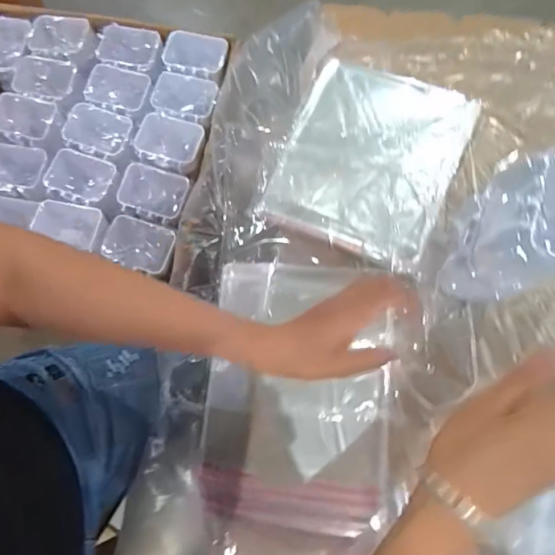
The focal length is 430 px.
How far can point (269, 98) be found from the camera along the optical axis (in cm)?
54.3

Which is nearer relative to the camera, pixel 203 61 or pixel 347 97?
pixel 347 97

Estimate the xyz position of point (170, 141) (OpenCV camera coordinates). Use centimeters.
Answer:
(-15.7, -19.9, 63.4)

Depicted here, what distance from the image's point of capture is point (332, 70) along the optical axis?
57.0 centimetres

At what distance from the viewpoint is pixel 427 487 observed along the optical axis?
0.862ft

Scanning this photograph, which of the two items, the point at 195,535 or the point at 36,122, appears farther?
the point at 36,122

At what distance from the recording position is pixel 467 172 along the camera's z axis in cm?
51.1

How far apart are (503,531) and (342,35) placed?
0.585 metres

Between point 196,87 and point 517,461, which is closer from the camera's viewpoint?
point 517,461

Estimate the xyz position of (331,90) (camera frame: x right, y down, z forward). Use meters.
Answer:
(0.069, -0.241, 0.557)

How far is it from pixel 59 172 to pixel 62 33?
0.773ft

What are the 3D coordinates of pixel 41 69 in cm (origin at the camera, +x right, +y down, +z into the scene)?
(-36.5, -32.2, 66.8)

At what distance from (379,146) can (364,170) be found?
0.113ft

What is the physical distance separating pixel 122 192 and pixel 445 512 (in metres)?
0.535

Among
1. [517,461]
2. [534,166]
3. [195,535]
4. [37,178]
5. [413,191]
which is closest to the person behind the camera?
[517,461]

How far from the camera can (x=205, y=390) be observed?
0.504 m

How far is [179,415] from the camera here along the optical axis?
0.502m

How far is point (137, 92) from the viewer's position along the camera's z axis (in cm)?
66.0

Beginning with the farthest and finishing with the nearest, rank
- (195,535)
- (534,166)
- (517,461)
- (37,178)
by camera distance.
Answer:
(37,178) → (195,535) → (534,166) → (517,461)

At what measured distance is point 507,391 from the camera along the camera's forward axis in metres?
0.259

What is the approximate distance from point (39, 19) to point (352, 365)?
0.717m

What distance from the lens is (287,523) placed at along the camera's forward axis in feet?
1.468

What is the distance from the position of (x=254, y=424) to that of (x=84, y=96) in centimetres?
53.9
